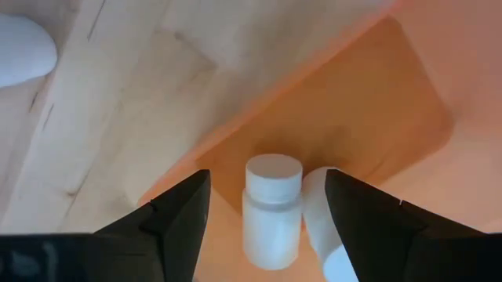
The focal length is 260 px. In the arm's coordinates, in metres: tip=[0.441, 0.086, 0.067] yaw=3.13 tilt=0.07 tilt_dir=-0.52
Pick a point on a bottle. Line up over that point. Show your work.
Bottle: pixel (271, 194)
Where the gripper would land: (269, 132)
Offset right in the picture ≈ 0.000 m
Offset up in the picture ≈ -0.025 m
Picture right, in the arm's axes = (cos(yaw), sin(yaw)) = (cos(3.13), sin(3.13)) = (-1.000, 0.012)
Picture up, in the arm's axes = (-sin(yaw), cos(yaw)) = (-0.012, -1.000)
Move = offset right · picture right + offset up · picture up = 0.000 · (-1.000, 0.012) + (-0.025) · (-0.012, -1.000) = (0.000, 0.025) m
Target = tip + move = (0.441, 0.086) + (0.000, 0.025) = (0.441, 0.111) m
Length of the move = √(0.000² + 0.025²) = 0.025 m
Lined up already (within 0.02 m)? 0.025 ≥ 0.02, so no
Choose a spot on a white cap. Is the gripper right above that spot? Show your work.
White cap: pixel (274, 169)
Where the gripper would land: (269, 132)
Offset right in the picture ≈ 0.003 m
Offset up in the picture ≈ -0.014 m
Picture right, in the arm's axes = (cos(yaw), sin(yaw)) = (cos(3.13), sin(3.13)) = (-1.000, 0.012)
Picture up, in the arm's axes = (-sin(yaw), cos(yaw)) = (-0.012, -1.000)
Move = offset right · picture right + offset up · picture up = 0.003 · (-1.000, 0.012) + (-0.014) · (-0.012, -1.000) = (-0.003, 0.014) m
Target = tip + move = (0.441, 0.086) + (-0.003, 0.014) = (0.438, 0.100) m
Length of the move = √((-0.003)² + 0.014²) = 0.014 m
Lined up (within 0.02 m)? 0.014 < 0.02, so yes
